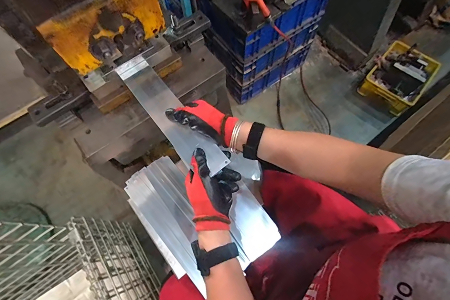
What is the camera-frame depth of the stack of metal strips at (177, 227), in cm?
58.7
